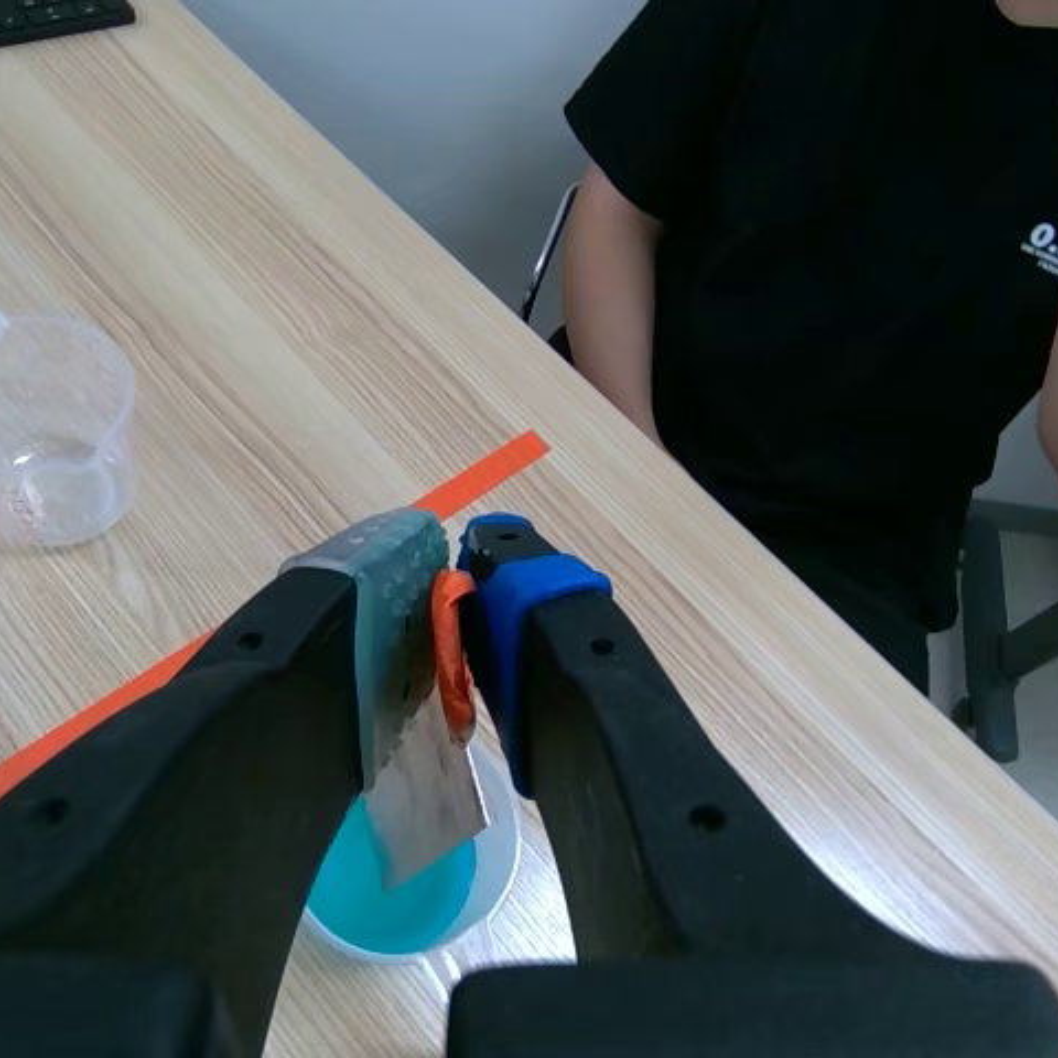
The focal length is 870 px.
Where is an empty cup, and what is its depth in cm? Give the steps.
Pixel: (25, 424)
Edges: (18, 318), (18, 545)
Size in the image = 545 - 318 = 227 px
True size ≈ 11.2 cm
Depth = focal length * true size / size in the image = 870 * 11.2 / 227 = 42.9 cm
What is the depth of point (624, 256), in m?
0.735
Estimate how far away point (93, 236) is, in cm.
55.9
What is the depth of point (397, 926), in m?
0.376
